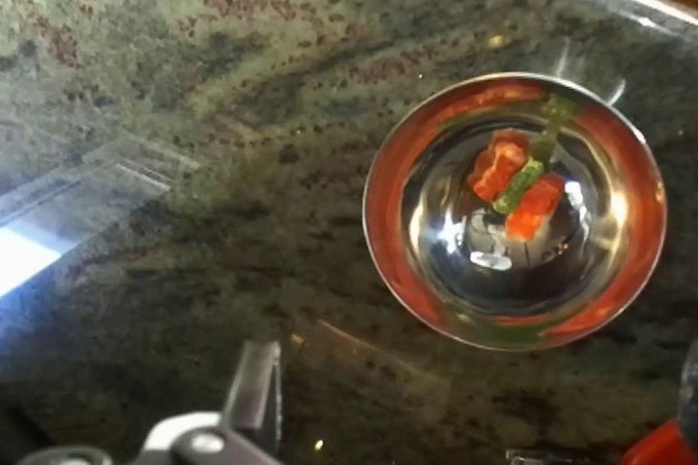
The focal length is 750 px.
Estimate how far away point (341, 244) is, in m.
0.405
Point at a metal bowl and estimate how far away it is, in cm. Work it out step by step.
Position in the image: (513, 296)
Endpoints: (514, 73), (514, 349)
Apparent span = 349 - 73 = 276 px
True span ≈ 12.0 cm
Depth = focal length * true span / apparent span = 750 * 12.0 / 276 = 32.6 cm
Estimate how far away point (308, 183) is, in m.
0.395
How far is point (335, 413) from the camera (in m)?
0.456
